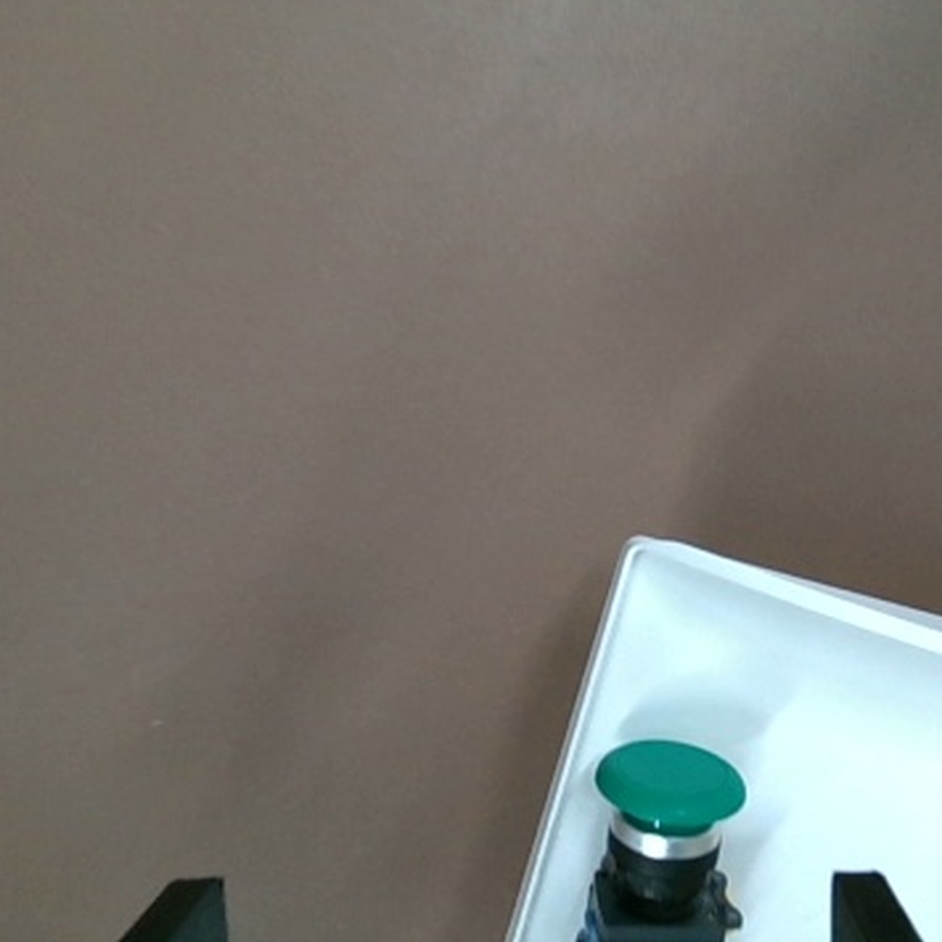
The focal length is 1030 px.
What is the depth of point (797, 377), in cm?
34.8
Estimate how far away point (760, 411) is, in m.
0.35
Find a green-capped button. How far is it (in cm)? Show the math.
Position in the image: (670, 787)
Edge pixels: (599, 788), (744, 788)
Span in pixels = 744 - 599 = 145 px
Real span ~ 3.7 cm
Distance = focal length * real span / span in pixels = 1030 * 3.7 / 145 = 26.3 cm
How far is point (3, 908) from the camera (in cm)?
35.5
